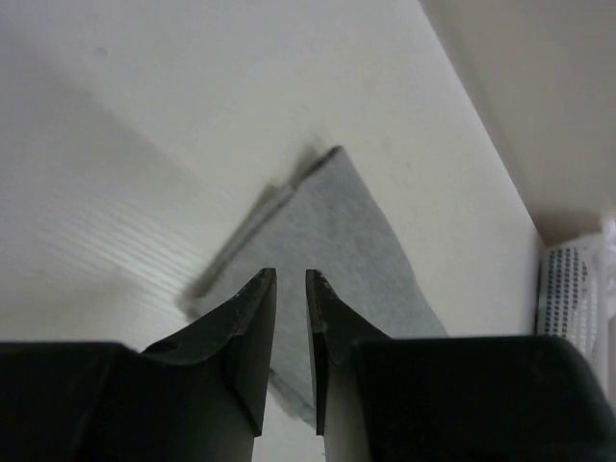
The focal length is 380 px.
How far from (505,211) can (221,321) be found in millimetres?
619

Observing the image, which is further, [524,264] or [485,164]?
[524,264]

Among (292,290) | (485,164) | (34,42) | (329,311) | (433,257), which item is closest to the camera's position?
(329,311)

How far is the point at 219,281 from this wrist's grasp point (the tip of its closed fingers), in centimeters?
8.7

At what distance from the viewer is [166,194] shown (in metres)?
0.205

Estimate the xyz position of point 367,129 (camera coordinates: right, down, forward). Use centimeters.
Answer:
(6.0, -9.7, 34.1)

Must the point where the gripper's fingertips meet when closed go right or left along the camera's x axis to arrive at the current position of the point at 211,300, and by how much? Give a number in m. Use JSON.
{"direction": "left", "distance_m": 0.048}

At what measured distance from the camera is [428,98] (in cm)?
43.4

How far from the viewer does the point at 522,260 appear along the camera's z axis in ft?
2.108

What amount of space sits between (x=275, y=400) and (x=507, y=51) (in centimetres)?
50.7

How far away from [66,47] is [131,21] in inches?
1.55

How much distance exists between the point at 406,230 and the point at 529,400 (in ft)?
1.177

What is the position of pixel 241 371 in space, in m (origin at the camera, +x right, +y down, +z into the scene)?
(-0.011, 0.026, 0.072)

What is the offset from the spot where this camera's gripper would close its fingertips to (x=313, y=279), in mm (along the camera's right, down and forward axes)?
(9, -2, -21)

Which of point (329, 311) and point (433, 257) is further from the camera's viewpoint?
point (433, 257)

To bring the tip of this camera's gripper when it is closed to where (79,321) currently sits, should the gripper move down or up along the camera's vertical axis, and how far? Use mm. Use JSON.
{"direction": "down", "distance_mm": 23}

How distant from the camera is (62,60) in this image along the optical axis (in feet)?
0.570

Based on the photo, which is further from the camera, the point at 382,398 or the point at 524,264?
the point at 524,264

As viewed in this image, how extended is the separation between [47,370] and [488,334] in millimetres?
568

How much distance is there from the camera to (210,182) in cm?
22.4

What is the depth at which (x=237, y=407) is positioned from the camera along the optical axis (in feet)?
0.230

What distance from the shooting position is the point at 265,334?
4.30 inches

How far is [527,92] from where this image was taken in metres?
0.520

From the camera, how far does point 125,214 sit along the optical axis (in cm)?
18.9

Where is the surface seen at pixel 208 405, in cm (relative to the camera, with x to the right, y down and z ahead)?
(-1.4, 2.6, 5.7)

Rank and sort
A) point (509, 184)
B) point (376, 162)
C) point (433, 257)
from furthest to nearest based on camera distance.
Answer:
point (509, 184)
point (433, 257)
point (376, 162)

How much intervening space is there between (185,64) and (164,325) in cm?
15.0
